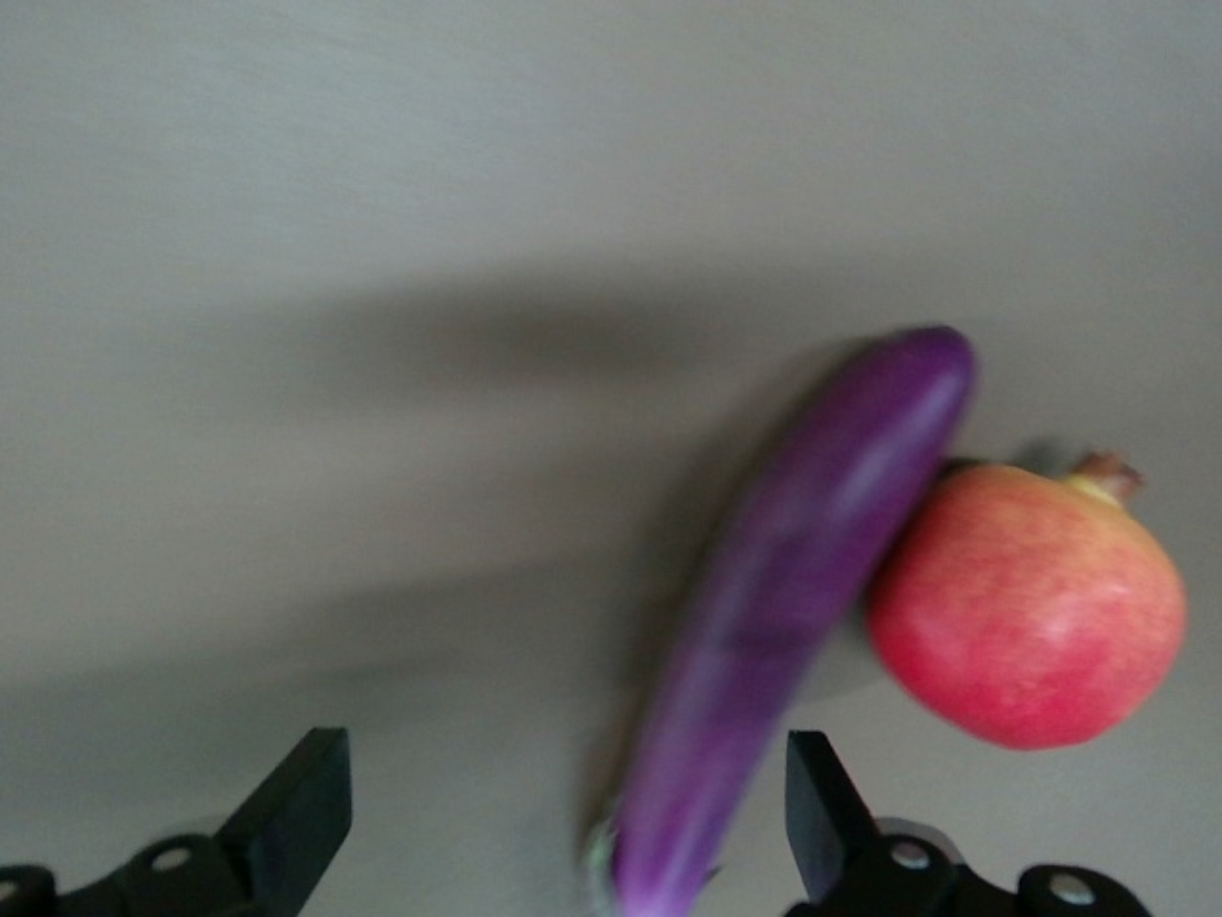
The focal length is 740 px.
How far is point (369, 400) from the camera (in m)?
0.189
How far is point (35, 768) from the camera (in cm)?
20.7
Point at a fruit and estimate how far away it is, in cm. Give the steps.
Pixel: (1024, 610)
Opposite edges: (1013, 469), (1038, 747)
Size in the image = sqrt((1038 - 1013)**2 + (747 - 469)**2) = 279 px
True size ~ 7.5 cm
Distance from the camera = focal length * true size / size in the image = 740 * 7.5 / 279 = 19.9 cm
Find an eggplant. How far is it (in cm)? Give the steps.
Pixel: (821, 511)
Opposite edges: (699, 575), (822, 645)
Size in the image = sqrt((822 - 699)**2 + (645 - 575)**2) = 142 px
True size ~ 3.8 cm
Distance from the camera = focal length * true size / size in the image = 740 * 3.8 / 142 = 19.8 cm
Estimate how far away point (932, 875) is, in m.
0.099
